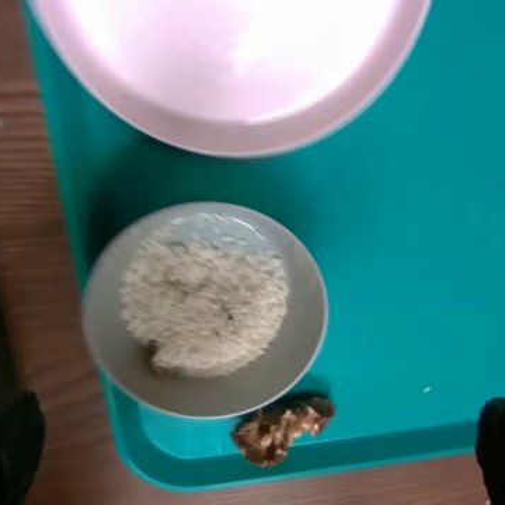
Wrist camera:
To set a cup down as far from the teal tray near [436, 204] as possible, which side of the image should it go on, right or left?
left
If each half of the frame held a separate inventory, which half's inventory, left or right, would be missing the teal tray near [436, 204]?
left
